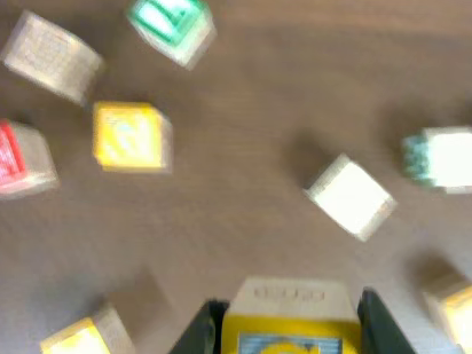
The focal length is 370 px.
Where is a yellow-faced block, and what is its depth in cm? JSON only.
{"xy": [133, 130], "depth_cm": 19.7}
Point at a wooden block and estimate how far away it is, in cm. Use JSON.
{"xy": [290, 337], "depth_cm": 7.1}
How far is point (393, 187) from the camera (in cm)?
24.0
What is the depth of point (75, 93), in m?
0.218
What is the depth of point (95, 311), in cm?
22.7
